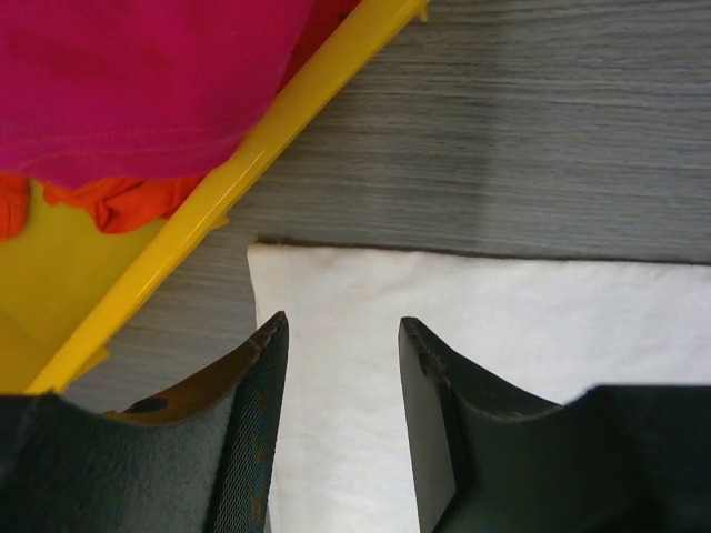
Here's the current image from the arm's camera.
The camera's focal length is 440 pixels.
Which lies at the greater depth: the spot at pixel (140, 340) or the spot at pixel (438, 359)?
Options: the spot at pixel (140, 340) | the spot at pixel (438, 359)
the spot at pixel (140, 340)

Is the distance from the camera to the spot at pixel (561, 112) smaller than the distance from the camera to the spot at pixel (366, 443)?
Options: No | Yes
Yes

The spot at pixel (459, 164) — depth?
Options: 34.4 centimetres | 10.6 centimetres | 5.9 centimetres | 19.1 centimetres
19.1 centimetres

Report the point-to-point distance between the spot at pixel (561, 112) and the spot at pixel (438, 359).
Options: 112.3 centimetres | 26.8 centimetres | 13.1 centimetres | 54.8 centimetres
13.1 centimetres

